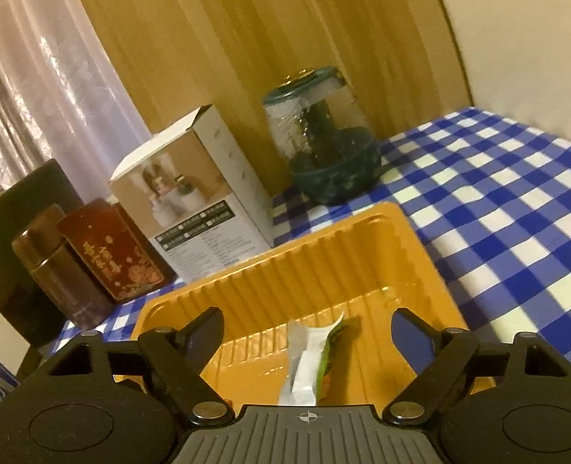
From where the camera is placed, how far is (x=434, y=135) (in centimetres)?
46.9

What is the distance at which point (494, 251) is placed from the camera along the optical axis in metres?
0.254

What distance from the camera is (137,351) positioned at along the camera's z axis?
83 mm

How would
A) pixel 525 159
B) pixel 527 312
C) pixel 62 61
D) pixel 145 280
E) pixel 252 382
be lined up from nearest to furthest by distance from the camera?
pixel 527 312, pixel 252 382, pixel 525 159, pixel 145 280, pixel 62 61

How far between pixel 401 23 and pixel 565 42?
0.264 meters

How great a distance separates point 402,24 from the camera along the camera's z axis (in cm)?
42.9

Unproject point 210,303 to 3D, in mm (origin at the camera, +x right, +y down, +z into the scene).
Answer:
(-73, 68, 313)

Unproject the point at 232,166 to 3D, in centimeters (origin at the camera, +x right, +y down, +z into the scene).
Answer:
(-6.6, -8.1, 41.1)

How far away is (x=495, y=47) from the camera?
362mm

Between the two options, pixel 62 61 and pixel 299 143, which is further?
pixel 62 61

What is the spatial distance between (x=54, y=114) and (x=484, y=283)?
5.390ft

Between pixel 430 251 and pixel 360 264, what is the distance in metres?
0.072

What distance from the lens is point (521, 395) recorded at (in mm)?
51

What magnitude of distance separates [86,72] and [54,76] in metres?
0.172

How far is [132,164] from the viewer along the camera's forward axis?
1.185 feet

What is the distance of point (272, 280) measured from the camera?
0.979 feet

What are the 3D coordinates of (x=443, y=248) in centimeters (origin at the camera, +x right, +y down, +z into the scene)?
(14.6, 1.5, 28.9)

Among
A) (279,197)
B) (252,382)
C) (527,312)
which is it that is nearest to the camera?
(527,312)

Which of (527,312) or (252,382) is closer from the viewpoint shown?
(527,312)

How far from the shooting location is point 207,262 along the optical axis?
430 mm

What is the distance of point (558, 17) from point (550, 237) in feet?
0.829

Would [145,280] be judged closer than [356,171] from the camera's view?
No

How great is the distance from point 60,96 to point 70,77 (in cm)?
9.7
